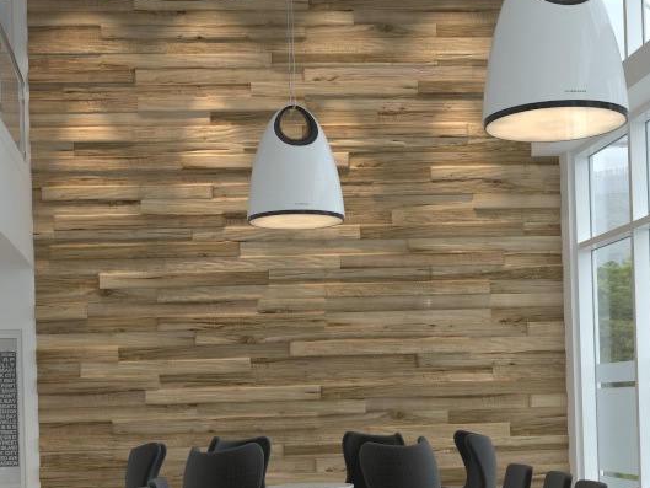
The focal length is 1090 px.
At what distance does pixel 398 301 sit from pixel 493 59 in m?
6.36

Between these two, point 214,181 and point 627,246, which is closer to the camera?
point 627,246

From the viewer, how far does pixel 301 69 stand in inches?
518

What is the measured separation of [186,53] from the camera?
1315 centimetres

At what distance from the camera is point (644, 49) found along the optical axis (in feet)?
32.7

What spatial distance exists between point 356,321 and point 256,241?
149cm

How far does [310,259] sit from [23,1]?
14.4 feet

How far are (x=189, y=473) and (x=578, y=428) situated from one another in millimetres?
5620

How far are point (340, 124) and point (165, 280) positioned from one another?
274 cm

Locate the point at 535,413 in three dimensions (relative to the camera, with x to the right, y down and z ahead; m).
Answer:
(2.48, 1.98, 12.61)

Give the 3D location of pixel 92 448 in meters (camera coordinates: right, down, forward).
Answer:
(-2.66, 2.33, 12.44)

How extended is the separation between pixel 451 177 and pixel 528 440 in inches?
127

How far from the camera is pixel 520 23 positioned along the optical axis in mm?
6508

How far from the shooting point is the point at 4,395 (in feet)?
41.5

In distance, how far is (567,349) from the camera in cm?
1267

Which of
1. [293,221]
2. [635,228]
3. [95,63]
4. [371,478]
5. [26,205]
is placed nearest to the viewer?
[371,478]

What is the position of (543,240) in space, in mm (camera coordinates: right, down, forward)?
(2588, -45, 12899)

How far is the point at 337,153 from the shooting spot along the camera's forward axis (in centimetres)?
1298

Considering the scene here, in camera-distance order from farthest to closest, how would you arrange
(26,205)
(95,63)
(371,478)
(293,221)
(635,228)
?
(95,63) > (26,205) > (635,228) > (293,221) > (371,478)

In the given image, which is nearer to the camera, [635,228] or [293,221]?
[293,221]

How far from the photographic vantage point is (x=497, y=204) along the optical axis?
509 inches

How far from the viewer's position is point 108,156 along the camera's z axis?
42.5ft
